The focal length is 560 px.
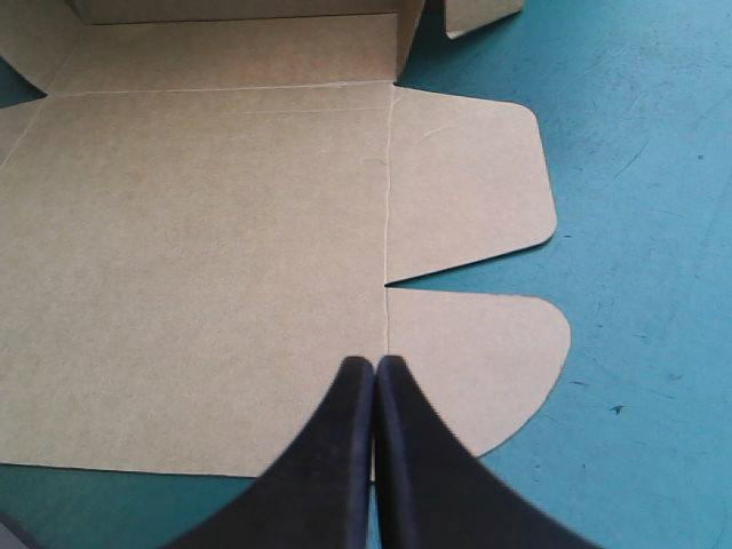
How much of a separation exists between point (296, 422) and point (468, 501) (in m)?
0.216

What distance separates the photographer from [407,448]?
3.25 inches

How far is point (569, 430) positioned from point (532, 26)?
0.329m

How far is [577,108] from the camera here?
1.291ft

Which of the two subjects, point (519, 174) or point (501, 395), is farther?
point (519, 174)

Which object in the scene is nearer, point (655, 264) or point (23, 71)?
point (655, 264)

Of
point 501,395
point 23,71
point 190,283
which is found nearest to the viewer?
point 501,395

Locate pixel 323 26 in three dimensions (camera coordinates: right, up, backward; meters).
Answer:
(-0.035, 0.184, -0.473)

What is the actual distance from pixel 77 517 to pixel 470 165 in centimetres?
28.7

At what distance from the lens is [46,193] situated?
0.378m

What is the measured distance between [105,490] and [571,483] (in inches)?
8.15

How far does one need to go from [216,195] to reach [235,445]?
167 mm

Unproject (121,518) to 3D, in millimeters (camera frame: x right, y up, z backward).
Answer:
(-106, -119, -250)

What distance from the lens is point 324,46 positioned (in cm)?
45.7

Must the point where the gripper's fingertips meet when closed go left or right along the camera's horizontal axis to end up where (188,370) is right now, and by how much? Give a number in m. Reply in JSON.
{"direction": "left", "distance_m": 0.093}

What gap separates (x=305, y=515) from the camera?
65 millimetres

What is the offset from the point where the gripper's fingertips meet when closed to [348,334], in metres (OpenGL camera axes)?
(-0.010, -0.014, -0.178)

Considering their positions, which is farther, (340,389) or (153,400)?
(153,400)

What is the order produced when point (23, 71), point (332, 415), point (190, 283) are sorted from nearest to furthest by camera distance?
point (332, 415) < point (190, 283) < point (23, 71)

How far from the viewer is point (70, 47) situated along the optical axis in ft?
1.557

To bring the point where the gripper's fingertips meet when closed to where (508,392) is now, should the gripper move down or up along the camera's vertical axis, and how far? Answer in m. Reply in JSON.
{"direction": "down", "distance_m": 0.038}

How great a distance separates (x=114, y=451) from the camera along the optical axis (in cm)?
27.1

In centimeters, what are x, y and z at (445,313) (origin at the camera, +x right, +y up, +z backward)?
(4.3, -3.6, -30.4)

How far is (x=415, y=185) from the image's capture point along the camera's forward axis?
14.28 inches

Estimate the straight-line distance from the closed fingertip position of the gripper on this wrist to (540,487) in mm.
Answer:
162

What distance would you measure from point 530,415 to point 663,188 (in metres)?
0.171

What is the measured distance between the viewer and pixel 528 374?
28.0cm
